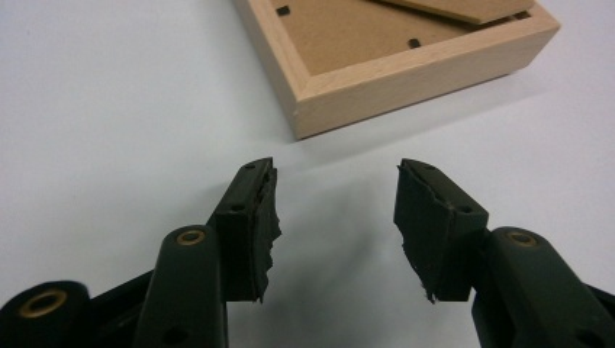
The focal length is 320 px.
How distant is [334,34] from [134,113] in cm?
9.6

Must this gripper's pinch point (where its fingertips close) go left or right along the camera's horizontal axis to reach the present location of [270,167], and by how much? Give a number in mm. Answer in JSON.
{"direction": "left", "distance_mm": 21}

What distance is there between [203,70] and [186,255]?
11.9cm

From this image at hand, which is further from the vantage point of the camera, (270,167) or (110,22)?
(110,22)

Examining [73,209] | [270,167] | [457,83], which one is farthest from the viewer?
[457,83]

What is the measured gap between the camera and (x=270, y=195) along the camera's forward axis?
0.300 ft

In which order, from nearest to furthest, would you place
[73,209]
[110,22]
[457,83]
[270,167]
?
[270,167] < [73,209] < [457,83] < [110,22]

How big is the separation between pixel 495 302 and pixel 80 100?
0.580ft

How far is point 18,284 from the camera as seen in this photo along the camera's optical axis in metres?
0.11

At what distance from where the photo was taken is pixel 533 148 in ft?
0.45

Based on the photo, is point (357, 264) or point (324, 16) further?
point (324, 16)

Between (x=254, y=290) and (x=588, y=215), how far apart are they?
0.440 ft

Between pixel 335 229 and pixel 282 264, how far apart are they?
0.078 feet

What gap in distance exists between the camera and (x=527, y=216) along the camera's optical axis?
0.405ft

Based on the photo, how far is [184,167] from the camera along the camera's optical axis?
5.16 inches

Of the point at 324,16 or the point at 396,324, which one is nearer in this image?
the point at 396,324

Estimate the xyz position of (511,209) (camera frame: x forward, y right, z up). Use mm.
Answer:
(125, 81, -14)

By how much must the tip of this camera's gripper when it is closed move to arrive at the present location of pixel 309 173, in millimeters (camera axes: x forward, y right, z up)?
(17, -9, 8)

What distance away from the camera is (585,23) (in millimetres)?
176

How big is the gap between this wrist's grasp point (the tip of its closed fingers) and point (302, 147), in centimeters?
3.2

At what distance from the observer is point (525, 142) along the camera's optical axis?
13.9 cm

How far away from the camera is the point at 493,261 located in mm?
64

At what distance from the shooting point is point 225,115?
0.471ft

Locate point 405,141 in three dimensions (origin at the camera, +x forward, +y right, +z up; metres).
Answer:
(0.139, 0.043, 0.015)

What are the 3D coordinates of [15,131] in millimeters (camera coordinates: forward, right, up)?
(138, -129, 19)

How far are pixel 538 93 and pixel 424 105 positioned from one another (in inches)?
2.32

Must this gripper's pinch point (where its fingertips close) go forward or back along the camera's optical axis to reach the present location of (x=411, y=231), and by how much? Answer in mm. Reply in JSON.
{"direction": "back", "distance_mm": 24}
